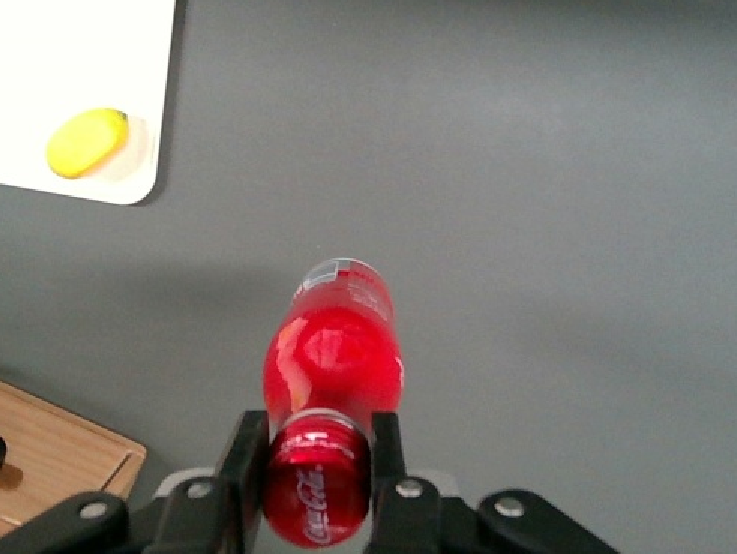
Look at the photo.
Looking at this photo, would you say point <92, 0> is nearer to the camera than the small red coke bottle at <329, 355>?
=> no
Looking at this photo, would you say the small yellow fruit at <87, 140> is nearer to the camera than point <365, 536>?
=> yes
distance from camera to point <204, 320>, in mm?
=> about 601 millimetres
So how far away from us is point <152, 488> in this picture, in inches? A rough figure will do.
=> about 26 inches
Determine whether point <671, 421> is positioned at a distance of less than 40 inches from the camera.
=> yes
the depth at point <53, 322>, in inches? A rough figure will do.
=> about 24 inches
